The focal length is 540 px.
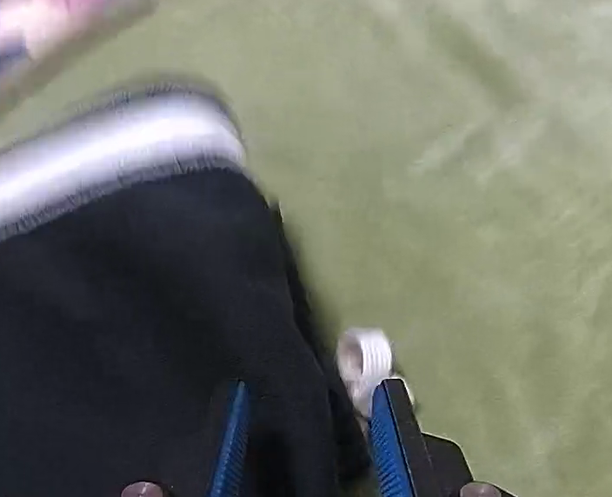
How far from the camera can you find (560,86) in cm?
31.1

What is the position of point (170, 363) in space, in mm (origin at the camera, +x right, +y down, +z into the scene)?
(-47, 40, 181)

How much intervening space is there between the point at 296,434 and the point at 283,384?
0.058 feet

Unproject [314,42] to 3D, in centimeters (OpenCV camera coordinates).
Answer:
(0.7, -18.2, 44.9)

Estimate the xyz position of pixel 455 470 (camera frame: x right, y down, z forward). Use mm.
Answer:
(26, 39, 87)

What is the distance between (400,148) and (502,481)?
20.2cm

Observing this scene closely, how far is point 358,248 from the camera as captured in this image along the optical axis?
263 millimetres

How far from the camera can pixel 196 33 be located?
55.3cm

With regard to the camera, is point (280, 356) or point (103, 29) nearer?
point (280, 356)

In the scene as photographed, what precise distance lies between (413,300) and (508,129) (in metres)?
0.133

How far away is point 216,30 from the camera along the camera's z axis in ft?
1.773

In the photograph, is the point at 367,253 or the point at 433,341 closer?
the point at 433,341

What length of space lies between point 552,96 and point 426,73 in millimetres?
94

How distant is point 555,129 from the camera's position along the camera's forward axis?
11.13 inches

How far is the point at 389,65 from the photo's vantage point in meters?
0.385

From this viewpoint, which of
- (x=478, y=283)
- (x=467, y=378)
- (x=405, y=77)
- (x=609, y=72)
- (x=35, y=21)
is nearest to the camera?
(x=467, y=378)

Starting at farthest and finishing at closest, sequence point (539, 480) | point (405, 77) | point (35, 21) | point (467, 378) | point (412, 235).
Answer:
point (35, 21) → point (405, 77) → point (412, 235) → point (467, 378) → point (539, 480)

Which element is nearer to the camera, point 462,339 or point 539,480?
point 539,480

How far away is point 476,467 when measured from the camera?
0.566 ft

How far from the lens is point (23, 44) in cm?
59.1

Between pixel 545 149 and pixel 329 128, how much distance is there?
14.0 centimetres

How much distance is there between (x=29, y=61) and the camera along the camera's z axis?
599mm
